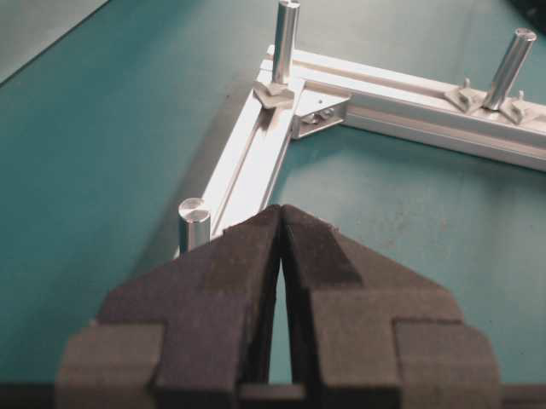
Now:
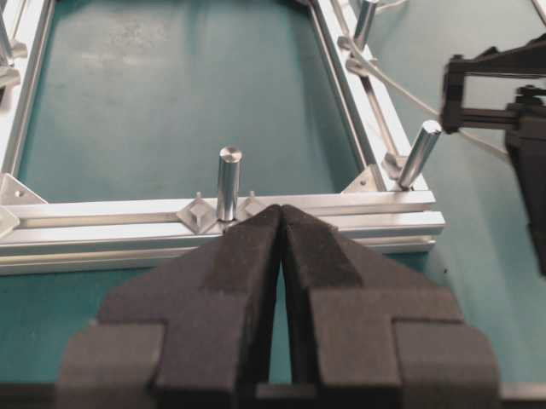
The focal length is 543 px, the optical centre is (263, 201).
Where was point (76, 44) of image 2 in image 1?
hidden
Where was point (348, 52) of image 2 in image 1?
out of view
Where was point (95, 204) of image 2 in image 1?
out of view
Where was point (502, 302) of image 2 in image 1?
out of view
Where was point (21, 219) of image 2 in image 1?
out of view
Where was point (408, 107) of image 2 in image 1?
out of view
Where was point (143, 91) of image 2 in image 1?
hidden
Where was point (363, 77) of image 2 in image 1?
out of view
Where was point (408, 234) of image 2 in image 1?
out of view
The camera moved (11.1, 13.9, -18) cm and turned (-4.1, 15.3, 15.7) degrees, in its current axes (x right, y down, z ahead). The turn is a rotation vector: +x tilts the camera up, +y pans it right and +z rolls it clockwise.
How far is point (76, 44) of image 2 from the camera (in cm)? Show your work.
Match in image 1: hidden, so can't triangulate
Depth: about 47.5 cm
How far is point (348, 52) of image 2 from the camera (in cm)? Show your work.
Match in image 1: out of view, so can't triangulate
Depth: about 46.1 cm
